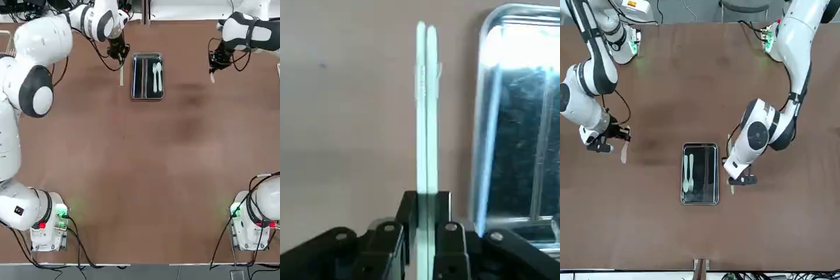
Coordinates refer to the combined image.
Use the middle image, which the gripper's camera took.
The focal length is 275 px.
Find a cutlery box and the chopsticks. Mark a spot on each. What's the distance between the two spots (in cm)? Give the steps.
Cutlery box: pixel (483, 121), depth ≈ 26.2 cm
Chopsticks: pixel (427, 106), depth ≈ 14.8 cm
Difference in the image plane ≈ 4.8 cm
Depth difference = 26.2 − 14.8 = 11.4 cm
Total distance = √(difference in the image plane² + depth difference²) = √(4.8² + 11.4²) = 12.4 cm
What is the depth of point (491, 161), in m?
0.27
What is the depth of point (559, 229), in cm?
29.1
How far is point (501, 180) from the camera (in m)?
0.28
